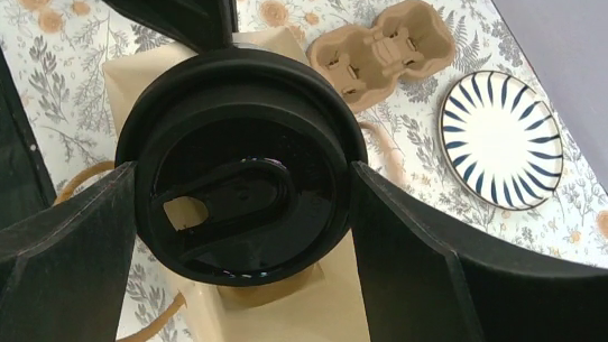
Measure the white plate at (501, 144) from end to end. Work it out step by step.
True size ≈ 20.1 cm
Opposite edges: (462, 78), (540, 202)
Size in pixels = √((540 − 462)² + (202 − 78)²) = 146 px
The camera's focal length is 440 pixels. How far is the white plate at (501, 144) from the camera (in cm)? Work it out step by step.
Distance from the camera = focal length × true size / size in pixels = 440 × 20.1 / 146 = 60.6 cm
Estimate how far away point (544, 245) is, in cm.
60.6
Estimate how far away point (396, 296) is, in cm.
10.1
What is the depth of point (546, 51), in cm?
68.2
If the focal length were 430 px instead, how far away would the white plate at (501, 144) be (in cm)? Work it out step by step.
Distance from the camera = focal length × true size / size in pixels = 430 × 20.1 / 146 = 59.2 cm
